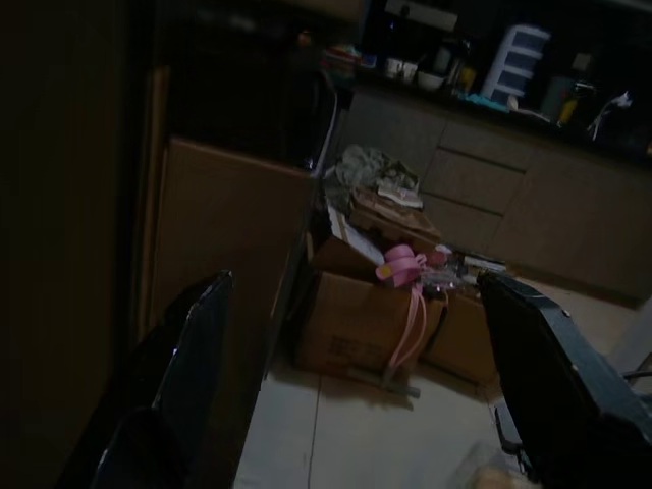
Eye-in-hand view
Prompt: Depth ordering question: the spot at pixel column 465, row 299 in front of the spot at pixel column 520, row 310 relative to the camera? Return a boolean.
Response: false

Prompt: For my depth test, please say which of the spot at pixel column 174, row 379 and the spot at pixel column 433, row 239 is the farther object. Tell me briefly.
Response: The spot at pixel column 433, row 239 is further away.

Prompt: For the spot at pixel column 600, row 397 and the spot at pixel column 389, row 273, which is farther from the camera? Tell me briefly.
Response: The more distant is the spot at pixel column 389, row 273.

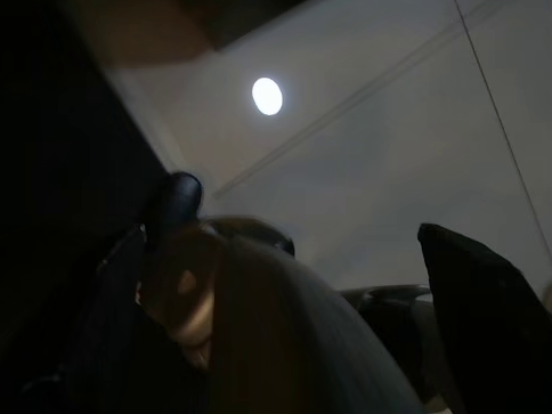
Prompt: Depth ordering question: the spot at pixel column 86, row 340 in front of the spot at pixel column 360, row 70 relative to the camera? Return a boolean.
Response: true

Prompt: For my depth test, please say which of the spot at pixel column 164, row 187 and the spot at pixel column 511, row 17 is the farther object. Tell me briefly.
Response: The spot at pixel column 511, row 17 is further away.

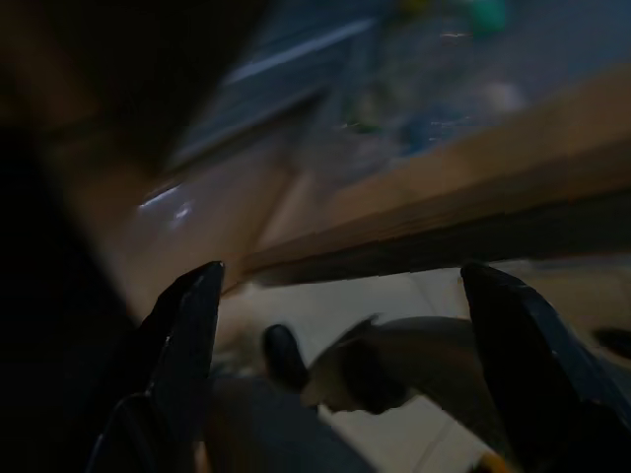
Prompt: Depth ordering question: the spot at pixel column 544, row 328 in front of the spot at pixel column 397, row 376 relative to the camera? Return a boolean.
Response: true

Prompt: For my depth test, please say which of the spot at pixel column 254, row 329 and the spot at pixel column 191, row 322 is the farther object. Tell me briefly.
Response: The spot at pixel column 254, row 329 is further away.

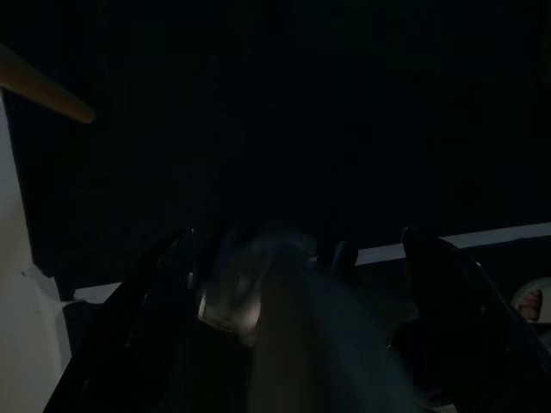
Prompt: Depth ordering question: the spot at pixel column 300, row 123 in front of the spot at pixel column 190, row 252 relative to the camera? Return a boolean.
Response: false

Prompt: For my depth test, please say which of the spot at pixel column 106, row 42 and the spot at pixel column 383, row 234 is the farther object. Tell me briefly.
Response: The spot at pixel column 383, row 234 is further away.

